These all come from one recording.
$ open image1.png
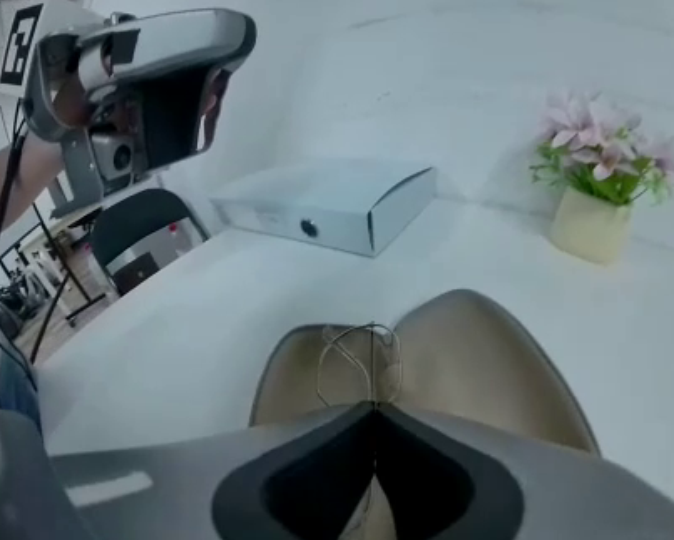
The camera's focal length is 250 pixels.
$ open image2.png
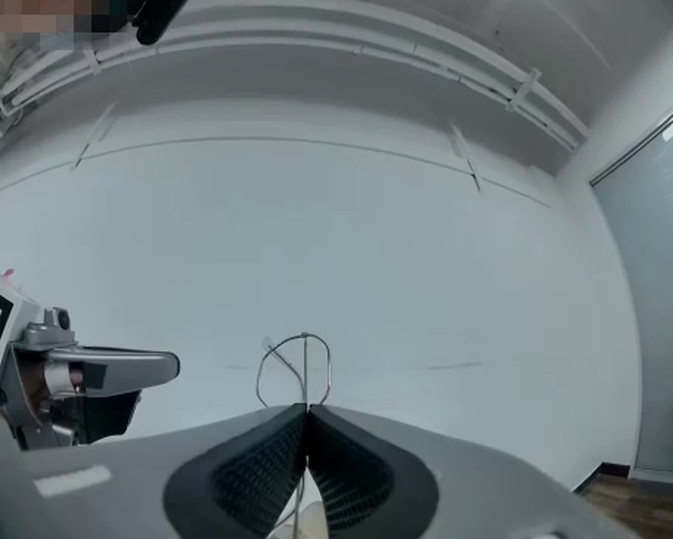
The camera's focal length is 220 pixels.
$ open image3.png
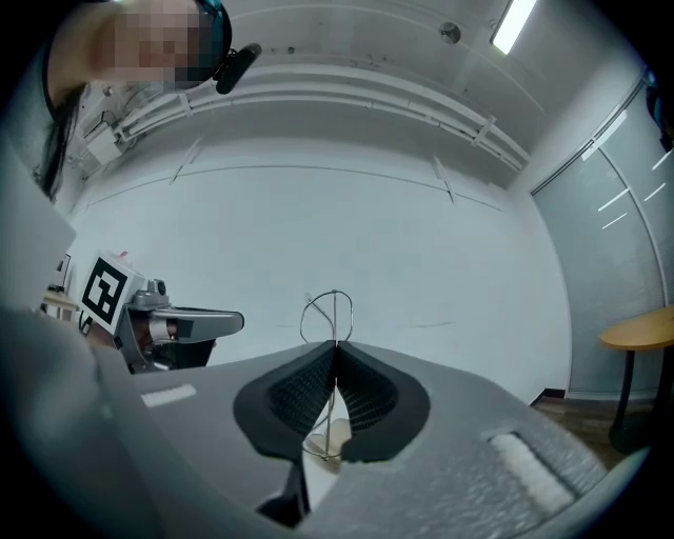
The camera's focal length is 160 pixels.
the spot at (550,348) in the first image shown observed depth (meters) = 0.153
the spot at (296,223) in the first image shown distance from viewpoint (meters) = 0.333
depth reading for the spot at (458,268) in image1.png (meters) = 0.256
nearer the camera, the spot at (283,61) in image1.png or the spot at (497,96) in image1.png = spot at (497,96) in image1.png
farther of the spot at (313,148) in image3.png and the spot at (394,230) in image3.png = spot at (313,148) in image3.png
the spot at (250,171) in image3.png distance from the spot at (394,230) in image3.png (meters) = 1.112
